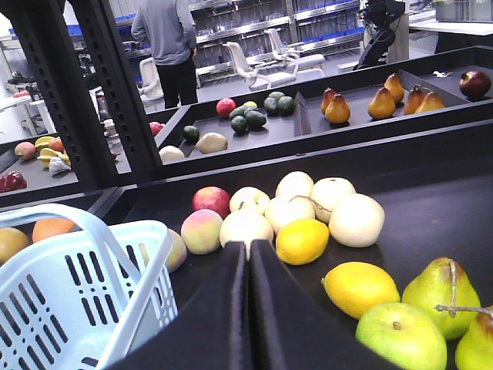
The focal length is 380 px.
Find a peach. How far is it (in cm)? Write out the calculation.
Pixel: (202, 232)
Opposite edges: (198, 255), (204, 209)
Size in pixels = sqrt((204 - 198)^2 + (255 - 209)^2) = 46 px
True size ≈ 8.0 cm
Distance = focal length * true size / size in pixels = 380 * 8.0 / 46 = 66.1 cm
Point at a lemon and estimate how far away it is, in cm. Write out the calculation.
Pixel: (302, 241)
Opposite edges: (276, 242), (327, 242)
Size in pixels = 327 - 276 = 51 px
True size ≈ 7.7 cm
Distance = focal length * true size / size in pixels = 380 * 7.7 / 51 = 57.4 cm
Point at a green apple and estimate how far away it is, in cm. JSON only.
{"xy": [402, 335], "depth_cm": 34.2}
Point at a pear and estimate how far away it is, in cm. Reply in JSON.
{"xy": [439, 293], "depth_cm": 38.2}
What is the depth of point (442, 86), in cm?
127.8
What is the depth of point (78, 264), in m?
0.49
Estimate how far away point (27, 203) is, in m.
0.90
